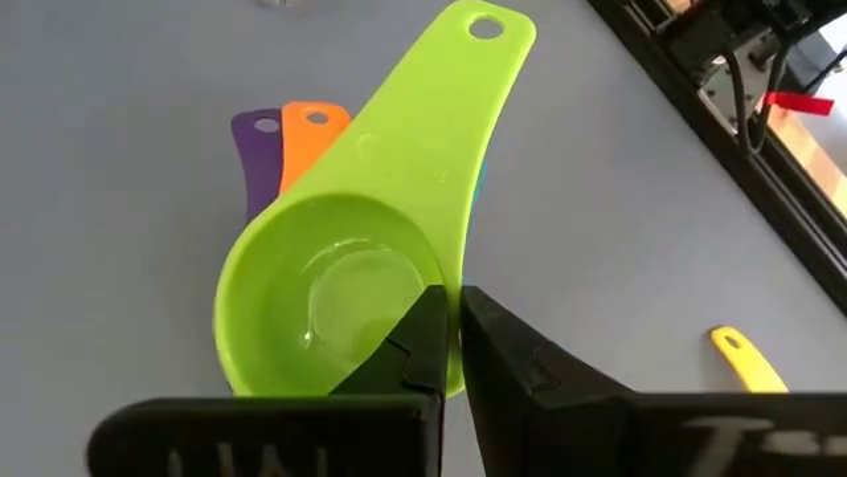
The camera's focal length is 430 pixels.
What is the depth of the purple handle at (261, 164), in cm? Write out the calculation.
True span ≈ 1.7 cm
Opposite edges: (242, 167), (283, 161)
Span in pixels = √((283 − 242)² + (167 − 161)²) = 41 px
Depth = focal length × true span ÷ span in pixels = 430 × 1.7 ÷ 41 = 17.8 cm
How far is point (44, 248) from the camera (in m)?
0.171
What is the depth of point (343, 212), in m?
0.121
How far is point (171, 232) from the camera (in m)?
0.191
